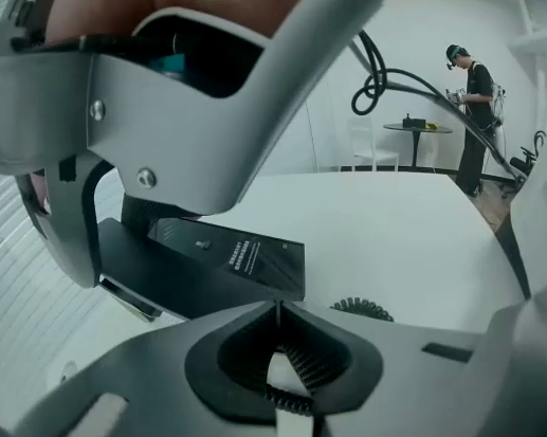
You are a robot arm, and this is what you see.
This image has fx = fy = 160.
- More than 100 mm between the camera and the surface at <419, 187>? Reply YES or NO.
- YES
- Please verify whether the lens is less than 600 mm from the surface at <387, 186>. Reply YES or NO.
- YES
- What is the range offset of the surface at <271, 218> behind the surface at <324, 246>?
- approx. 104 mm
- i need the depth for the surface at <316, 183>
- approx. 430 mm
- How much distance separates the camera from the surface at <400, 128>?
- approx. 1213 mm
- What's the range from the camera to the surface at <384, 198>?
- approx. 295 mm
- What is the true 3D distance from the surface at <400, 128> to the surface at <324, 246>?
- approx. 1788 mm
